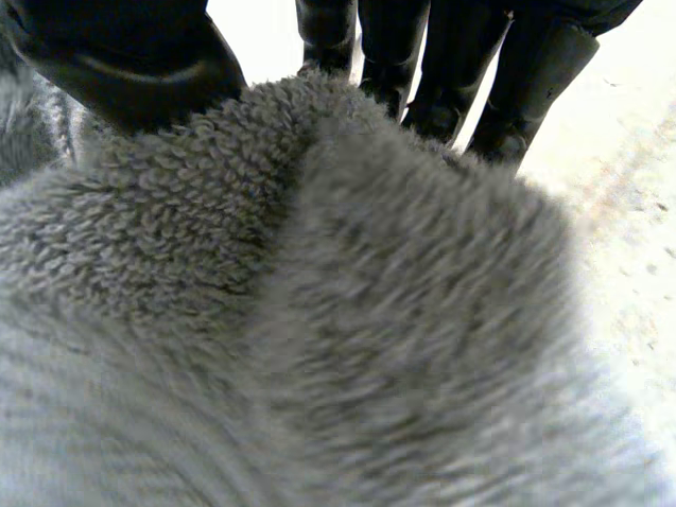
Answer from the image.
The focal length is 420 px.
- Point 674,295 — depth?
- 0.514 metres.
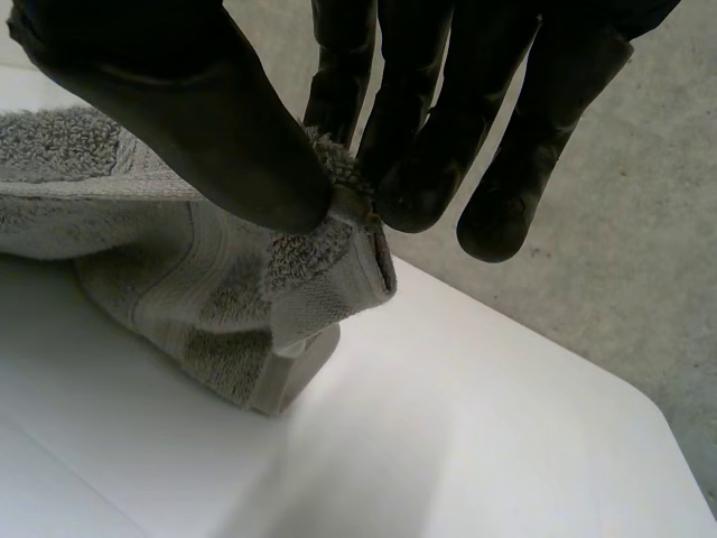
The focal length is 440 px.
- Point 71,311 — depth?
- 0.309 metres.
